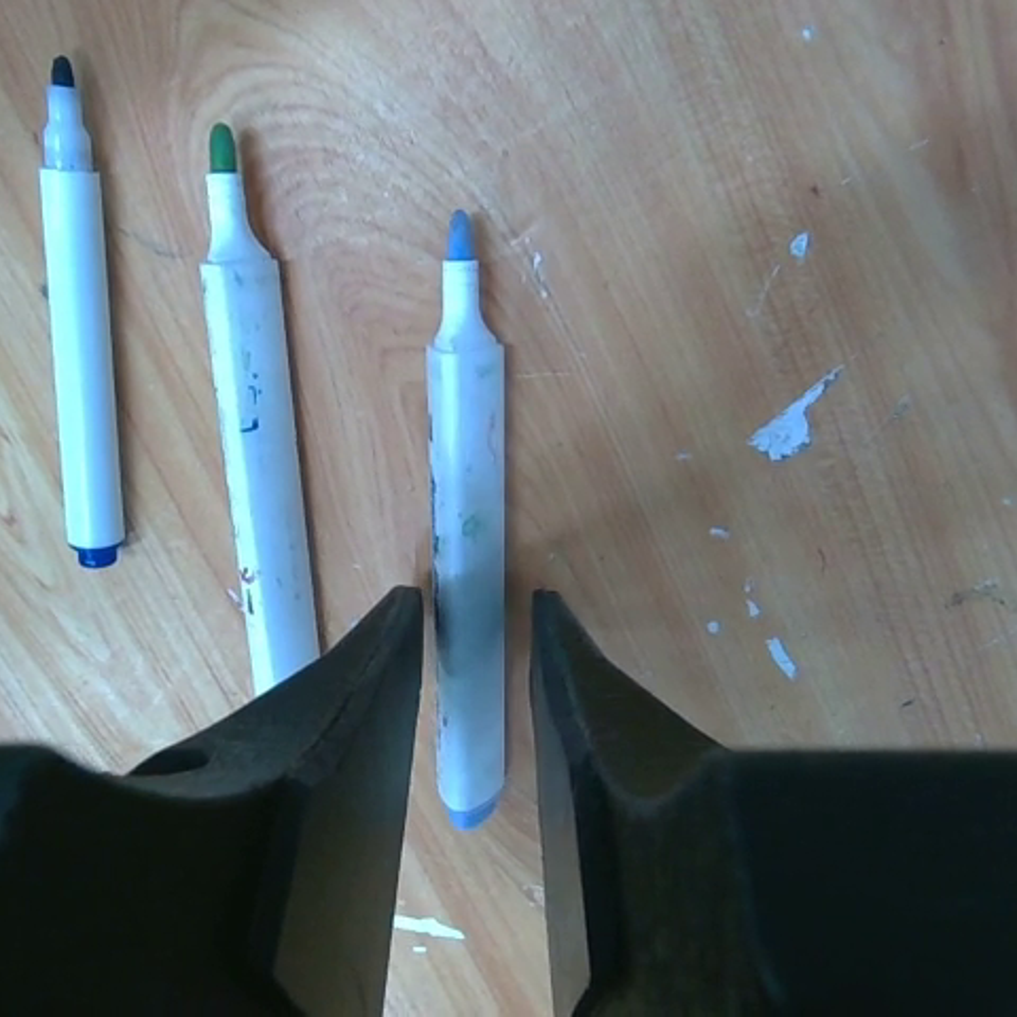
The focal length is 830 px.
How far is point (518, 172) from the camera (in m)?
0.127
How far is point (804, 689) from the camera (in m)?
0.148
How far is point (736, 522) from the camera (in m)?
0.140
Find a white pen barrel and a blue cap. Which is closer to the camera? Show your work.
White pen barrel: pixel (73, 202), depth ~ 13.3 cm
Blue cap: pixel (90, 556), depth ~ 15.4 cm
Comparison: 13.3 < 15.4
Answer: white pen barrel
